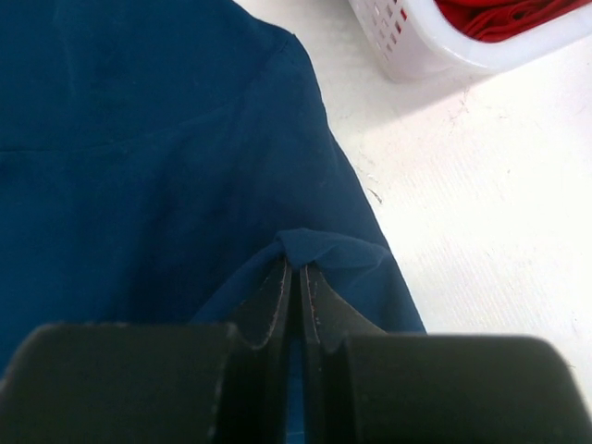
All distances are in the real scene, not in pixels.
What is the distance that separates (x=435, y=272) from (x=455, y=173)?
2.98 inches

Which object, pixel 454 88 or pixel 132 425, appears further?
pixel 454 88

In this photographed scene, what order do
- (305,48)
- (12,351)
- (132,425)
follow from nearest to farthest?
(132,425)
(12,351)
(305,48)

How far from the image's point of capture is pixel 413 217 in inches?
10.30

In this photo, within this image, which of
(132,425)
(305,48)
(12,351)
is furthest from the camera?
(305,48)

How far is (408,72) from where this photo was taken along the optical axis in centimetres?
23.4

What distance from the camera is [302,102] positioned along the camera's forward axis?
241mm

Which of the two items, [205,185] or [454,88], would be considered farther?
[454,88]

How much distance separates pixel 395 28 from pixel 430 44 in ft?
0.169

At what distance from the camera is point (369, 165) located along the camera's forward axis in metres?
0.260

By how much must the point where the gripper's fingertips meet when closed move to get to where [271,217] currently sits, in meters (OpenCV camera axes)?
(-0.015, -0.024, 0.087)

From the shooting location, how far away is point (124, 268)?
0.230 meters

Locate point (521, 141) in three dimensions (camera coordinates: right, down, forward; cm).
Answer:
(17.5, -6.7, 27.9)

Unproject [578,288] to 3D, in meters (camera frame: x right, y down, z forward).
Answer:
(0.217, 0.047, 0.275)

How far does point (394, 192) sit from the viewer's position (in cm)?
26.1

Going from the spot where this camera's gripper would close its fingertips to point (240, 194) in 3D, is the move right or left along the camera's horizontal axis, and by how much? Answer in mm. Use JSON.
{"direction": "left", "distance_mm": 37}

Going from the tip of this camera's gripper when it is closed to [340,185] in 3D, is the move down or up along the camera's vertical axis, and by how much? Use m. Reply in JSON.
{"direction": "up", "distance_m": 0.045}

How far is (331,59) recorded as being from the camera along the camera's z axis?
26.2 centimetres

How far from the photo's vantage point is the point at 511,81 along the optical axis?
0.925 ft

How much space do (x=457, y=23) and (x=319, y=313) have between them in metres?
0.242

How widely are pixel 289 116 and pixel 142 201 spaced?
0.365ft

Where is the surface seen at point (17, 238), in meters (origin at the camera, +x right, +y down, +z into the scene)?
(-0.173, 0.007, 0.221)

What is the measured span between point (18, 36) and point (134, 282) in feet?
0.568

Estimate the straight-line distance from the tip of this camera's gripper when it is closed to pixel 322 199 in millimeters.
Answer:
94

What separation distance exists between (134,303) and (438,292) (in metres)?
0.208

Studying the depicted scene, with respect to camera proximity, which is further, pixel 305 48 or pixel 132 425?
pixel 305 48

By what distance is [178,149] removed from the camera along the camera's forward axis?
23.8cm
